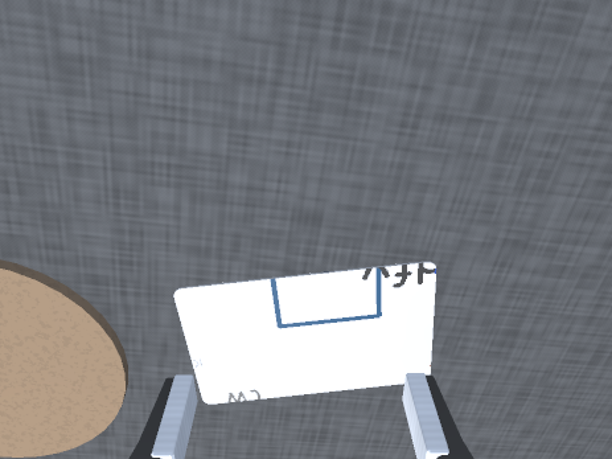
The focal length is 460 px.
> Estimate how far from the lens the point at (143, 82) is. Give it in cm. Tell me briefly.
Looks like 11.7 cm.
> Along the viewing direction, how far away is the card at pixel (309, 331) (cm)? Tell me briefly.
About 15.9 cm.
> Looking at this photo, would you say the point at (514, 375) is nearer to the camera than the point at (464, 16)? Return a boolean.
false
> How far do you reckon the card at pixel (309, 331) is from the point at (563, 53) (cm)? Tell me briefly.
Just about 11.2 cm.
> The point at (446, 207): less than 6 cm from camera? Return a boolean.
false
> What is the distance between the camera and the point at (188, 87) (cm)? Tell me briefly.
Maybe 11.8 cm.
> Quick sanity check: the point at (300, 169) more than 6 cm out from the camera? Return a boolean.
true
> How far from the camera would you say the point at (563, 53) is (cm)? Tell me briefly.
Roughly 12.0 cm from the viewpoint.
